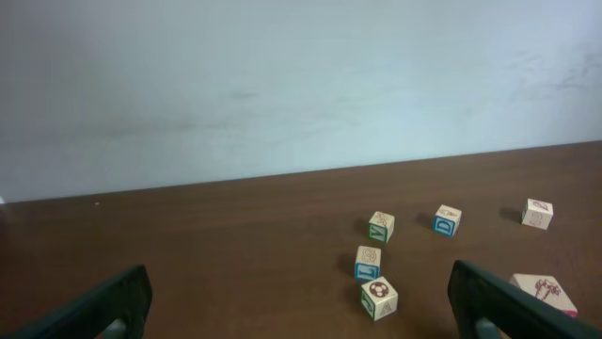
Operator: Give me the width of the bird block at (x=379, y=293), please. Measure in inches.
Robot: Approximately 1.6 in.
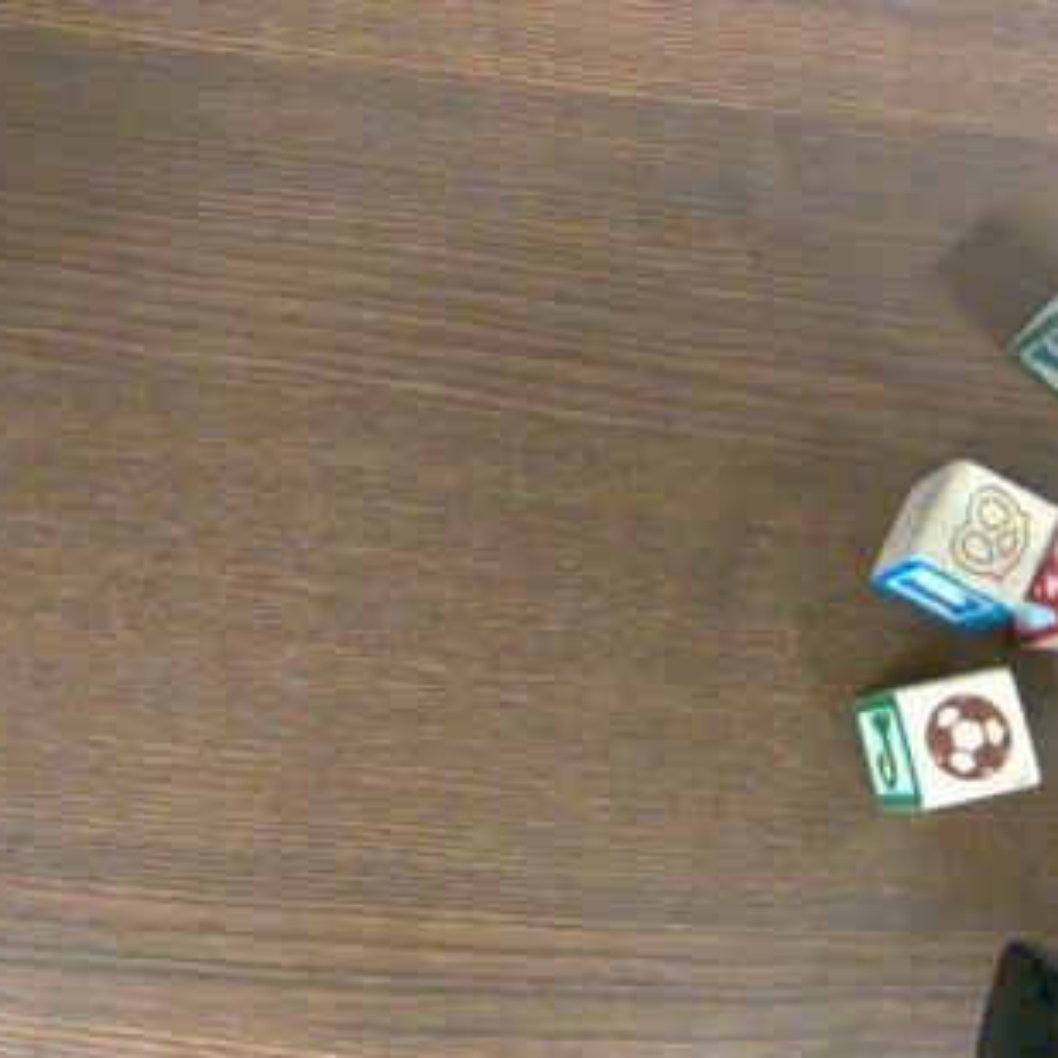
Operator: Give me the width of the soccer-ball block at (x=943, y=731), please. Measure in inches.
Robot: Approximately 1.5 in.
